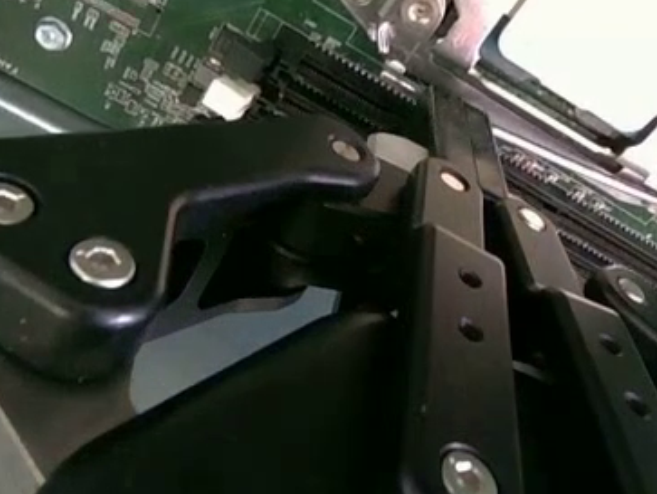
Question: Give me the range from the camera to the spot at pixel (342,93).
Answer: Around 0.156 metres

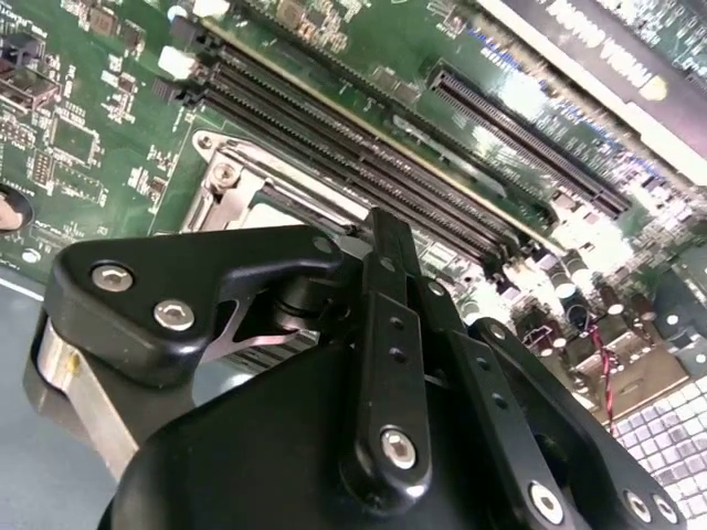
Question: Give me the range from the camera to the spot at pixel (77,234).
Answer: Around 0.200 metres

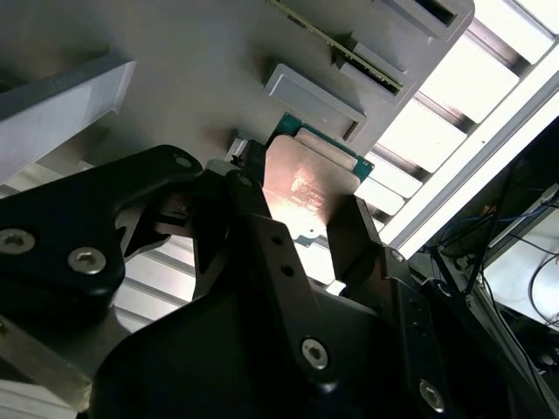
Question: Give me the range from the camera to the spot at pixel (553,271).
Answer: Around 1.203 metres

